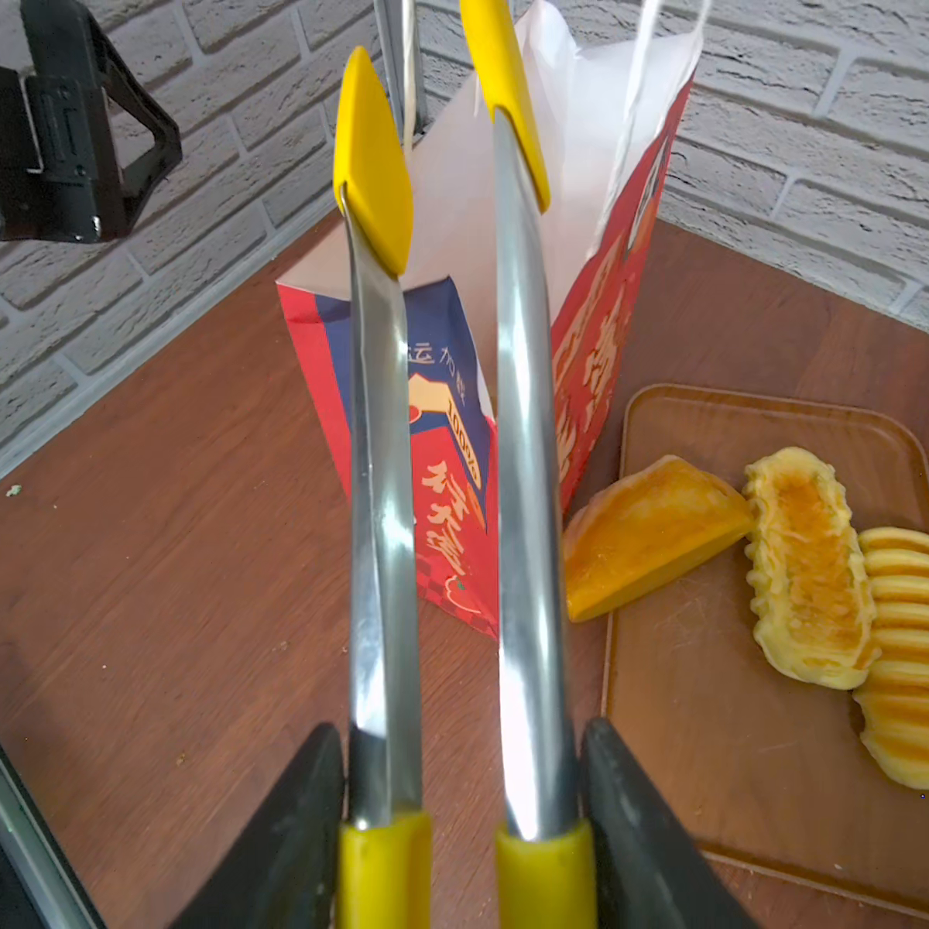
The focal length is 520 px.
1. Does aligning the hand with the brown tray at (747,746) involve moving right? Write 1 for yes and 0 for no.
1
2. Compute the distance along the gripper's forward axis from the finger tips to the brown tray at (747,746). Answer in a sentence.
Measured along the approach axis, the fingertips are short of the brown tray at (747,746) by 157 mm.
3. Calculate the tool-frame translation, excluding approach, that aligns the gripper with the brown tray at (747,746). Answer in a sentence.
To line the gripper up with the brown tray at (747,746) in its own frame, it should move 175 mm right and 212 mm down.
